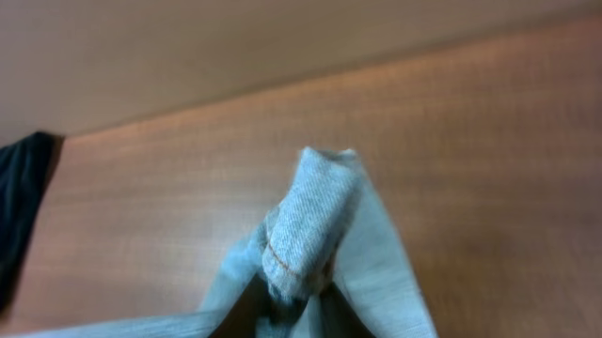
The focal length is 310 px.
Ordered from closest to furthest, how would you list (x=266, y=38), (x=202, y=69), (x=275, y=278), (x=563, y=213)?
(x=275, y=278) < (x=563, y=213) < (x=266, y=38) < (x=202, y=69)

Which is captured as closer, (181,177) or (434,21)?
(434,21)

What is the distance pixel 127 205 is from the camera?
1.036 feet

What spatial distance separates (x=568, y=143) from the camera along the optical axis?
160 millimetres

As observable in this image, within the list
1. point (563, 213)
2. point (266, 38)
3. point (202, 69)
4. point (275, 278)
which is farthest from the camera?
point (202, 69)

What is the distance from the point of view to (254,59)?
0.762ft

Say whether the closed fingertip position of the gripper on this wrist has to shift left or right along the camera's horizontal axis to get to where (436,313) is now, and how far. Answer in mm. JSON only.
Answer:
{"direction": "right", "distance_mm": 75}

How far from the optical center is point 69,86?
0.291 m

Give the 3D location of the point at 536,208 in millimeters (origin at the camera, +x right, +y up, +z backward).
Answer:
(125, -22, -158)

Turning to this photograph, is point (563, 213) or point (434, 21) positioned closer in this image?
point (563, 213)

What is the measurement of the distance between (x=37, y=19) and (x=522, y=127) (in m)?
0.310

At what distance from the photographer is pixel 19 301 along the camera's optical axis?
0.352 metres

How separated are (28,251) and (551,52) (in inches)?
21.76

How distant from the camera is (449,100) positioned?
197 millimetres

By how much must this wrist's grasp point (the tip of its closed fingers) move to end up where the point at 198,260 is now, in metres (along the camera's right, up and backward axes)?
(-0.082, -0.041, -0.155)

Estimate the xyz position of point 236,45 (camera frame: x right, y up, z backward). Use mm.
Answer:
(-44, 87, -217)

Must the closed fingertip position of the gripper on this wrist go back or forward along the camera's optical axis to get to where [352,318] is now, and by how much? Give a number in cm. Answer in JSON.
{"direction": "back", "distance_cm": 3.4}

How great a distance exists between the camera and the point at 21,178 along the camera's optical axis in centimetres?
40.6

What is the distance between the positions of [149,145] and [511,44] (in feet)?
1.090

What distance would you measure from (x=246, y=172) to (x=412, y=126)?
13.4 cm

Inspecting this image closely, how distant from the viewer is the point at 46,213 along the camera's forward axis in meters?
0.386

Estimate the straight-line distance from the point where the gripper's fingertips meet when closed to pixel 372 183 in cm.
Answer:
12.2

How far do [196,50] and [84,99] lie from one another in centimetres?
18.1

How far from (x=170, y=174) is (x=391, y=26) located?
0.234m

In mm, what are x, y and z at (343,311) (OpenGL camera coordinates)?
(10, -30, -64)

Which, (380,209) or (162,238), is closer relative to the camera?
(380,209)

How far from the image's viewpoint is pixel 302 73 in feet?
0.813
